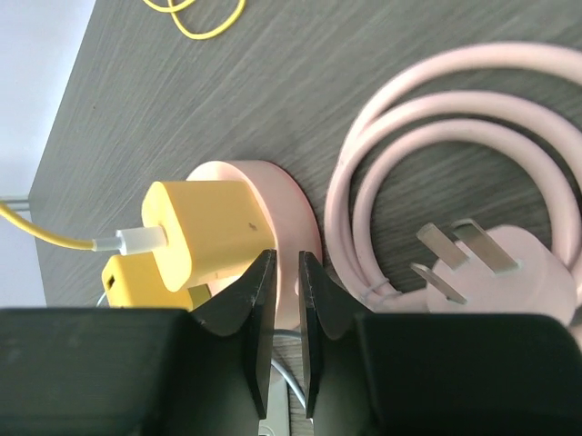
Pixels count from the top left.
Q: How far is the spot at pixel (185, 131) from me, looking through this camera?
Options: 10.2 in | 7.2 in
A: 10.2 in
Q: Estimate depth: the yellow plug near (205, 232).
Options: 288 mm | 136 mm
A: 136 mm
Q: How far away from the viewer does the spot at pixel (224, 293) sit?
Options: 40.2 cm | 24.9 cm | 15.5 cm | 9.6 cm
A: 9.6 cm
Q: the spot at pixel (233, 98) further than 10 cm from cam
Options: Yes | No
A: Yes
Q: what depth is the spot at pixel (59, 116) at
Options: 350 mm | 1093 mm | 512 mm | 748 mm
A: 512 mm
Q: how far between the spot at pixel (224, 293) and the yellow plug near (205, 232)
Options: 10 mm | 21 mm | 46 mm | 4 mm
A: 46 mm
